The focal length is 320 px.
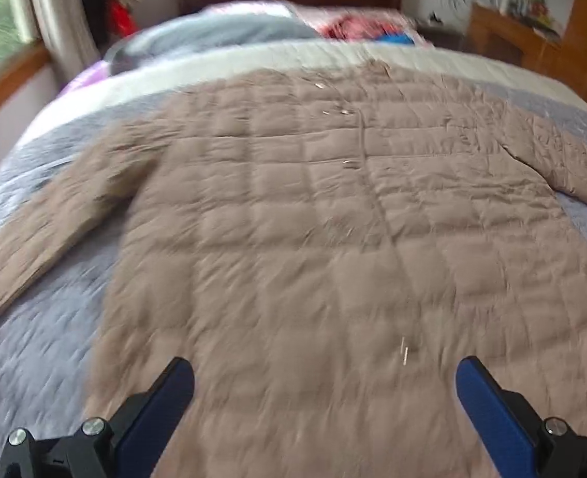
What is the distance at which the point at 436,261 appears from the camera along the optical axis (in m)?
0.237

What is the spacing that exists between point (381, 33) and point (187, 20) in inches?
38.03

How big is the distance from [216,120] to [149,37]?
78.2 centimetres

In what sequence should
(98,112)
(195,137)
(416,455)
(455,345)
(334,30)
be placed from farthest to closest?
(334,30) → (98,112) → (195,137) → (455,345) → (416,455)

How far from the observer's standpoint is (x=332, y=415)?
0.174 metres

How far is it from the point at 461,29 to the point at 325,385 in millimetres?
3177

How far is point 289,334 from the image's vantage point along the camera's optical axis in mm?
208

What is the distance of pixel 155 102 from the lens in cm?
47.2

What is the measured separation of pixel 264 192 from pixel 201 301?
118 millimetres

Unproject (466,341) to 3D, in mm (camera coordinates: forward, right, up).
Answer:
(193, 122, -71)

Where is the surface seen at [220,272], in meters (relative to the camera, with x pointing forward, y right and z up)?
(0.239, -0.056, -0.025)

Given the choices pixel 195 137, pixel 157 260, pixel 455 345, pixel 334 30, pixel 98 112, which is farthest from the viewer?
pixel 334 30

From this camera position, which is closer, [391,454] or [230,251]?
[391,454]

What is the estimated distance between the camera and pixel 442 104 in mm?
395

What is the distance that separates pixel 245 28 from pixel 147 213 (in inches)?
32.31

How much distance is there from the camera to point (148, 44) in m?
0.807

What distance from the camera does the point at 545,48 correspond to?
133.1 centimetres

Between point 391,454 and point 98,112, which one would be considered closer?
point 391,454

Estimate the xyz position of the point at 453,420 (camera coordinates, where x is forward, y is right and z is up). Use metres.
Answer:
(0.161, 0.101, -0.115)

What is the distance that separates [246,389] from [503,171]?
0.347m

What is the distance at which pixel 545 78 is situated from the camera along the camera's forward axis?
1.977 ft

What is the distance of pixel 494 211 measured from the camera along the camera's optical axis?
26.7 cm
